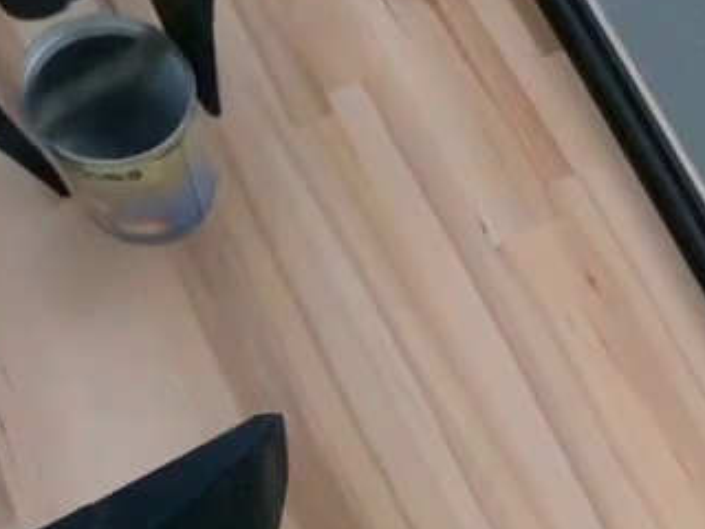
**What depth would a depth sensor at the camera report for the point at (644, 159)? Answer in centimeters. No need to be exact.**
In camera coordinates, the point at (644, 159) has a depth of 43 centimetres.

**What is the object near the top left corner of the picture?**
It is an open, empty-looking metal can with a yellow and blue outside.

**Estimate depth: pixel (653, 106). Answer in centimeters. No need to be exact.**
Seen from the camera, pixel (653, 106) lies at a depth of 45 centimetres.

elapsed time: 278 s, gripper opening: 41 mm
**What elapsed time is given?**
278 s

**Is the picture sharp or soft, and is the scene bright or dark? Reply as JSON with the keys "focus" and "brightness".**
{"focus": "soft", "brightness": "bright"}

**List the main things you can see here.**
Can, wooden surface, black gripper parts, black-edged grey object

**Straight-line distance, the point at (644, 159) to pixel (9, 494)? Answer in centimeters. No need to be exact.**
The 3D distance between the point at (644, 159) and pixel (9, 494) comes to 39 centimetres.

